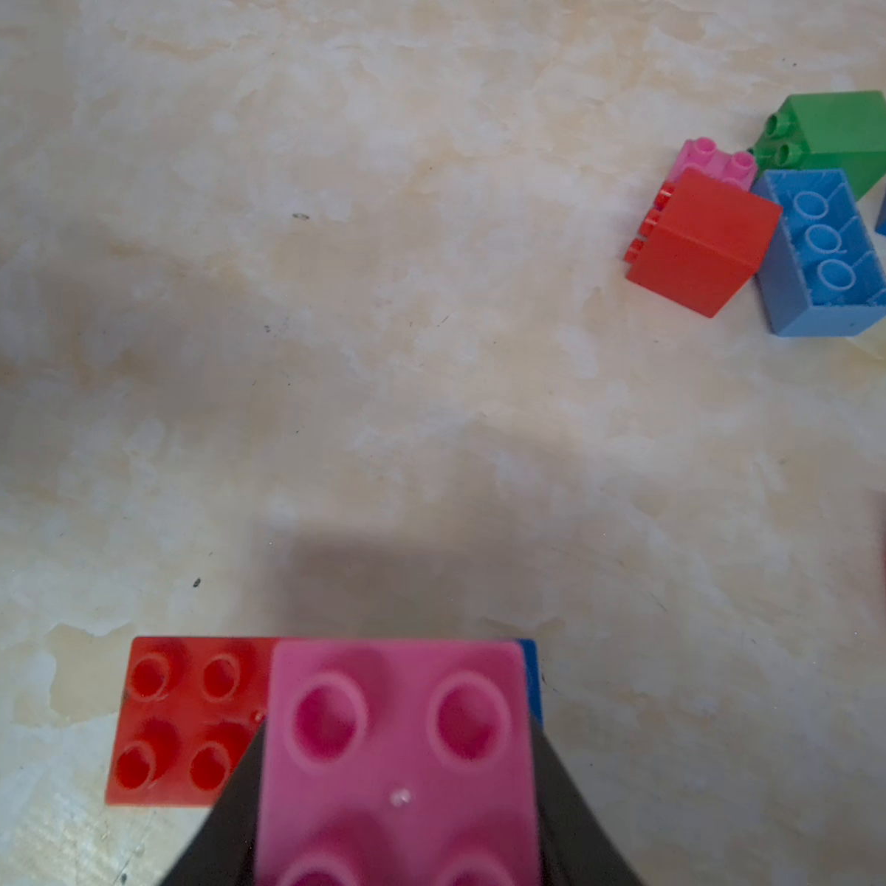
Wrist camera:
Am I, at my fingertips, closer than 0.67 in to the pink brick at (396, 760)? No
